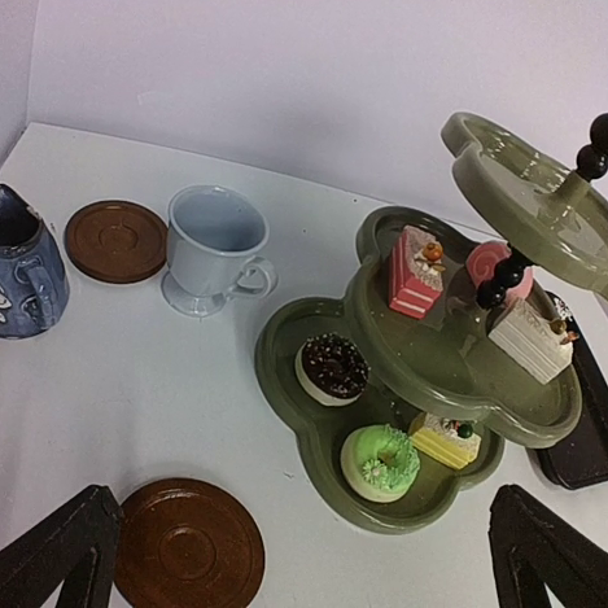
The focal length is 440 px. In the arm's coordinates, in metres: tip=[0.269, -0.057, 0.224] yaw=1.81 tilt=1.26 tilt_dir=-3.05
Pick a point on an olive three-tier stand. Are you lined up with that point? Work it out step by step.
Olive three-tier stand: pixel (455, 368)
Spot straight below the gripper: (169, 587)
Offset right in the picture ~ 0.152 m
Offset up in the picture ~ 0.137 m
Picture right, in the arm's axes = (cos(yaw), sin(yaw)) = (cos(1.81), sin(1.81)) = (-0.237, 0.972)
Picture up, in the arm's axes = (-sin(yaw), cos(yaw)) = (-0.972, -0.237)
Move = offset right * picture right + offset up * picture up = 0.152 * (-0.237, 0.972) + 0.137 * (-0.972, -0.237) = (-0.169, 0.115) m
Goal = tip + move = (0.269, -0.057) + (-0.169, 0.115) = (0.100, 0.058) m
Length of the move = sqrt((-0.169)**2 + 0.115**2) = 0.204 m
Lined up (within 0.02 m)? 0.204 >= 0.02, so no
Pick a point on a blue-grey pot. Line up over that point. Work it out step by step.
Blue-grey pot: pixel (14, 265)
Spot straight below the gripper: (169, 587)
Offset right in the picture ~ -0.159 m
Offset up in the picture ~ 0.176 m
Picture right, in the arm's axes = (cos(yaw), sin(yaw)) = (cos(1.81), sin(1.81)) = (-0.237, 0.972)
Picture up, in the arm's axes = (-sin(yaw), cos(yaw)) = (-0.972, -0.237)
Move = offset right * picture right + offset up * picture up = -0.159 * (-0.237, 0.972) + 0.176 * (-0.972, -0.237) = (-0.133, -0.196) m
Goal = tip + move = (0.269, -0.057) + (-0.133, -0.196) = (0.136, -0.253) m
Length of the move = sqrt((-0.133)**2 + (-0.196)**2) = 0.237 m
Lined up before moving (within 0.02 m)? 0.237 >= 0.02, so no
